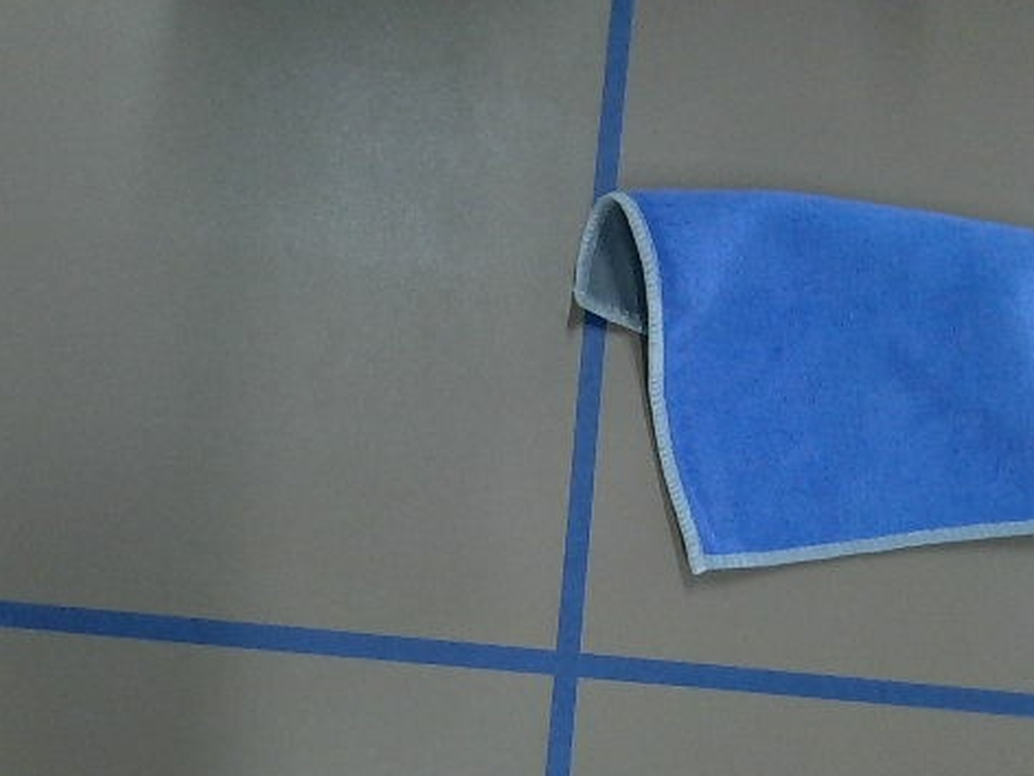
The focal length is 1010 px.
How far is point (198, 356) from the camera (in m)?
0.412
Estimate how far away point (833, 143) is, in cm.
46.0
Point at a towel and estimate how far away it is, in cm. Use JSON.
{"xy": [879, 378], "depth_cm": 44.7}
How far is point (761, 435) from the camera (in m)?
0.439
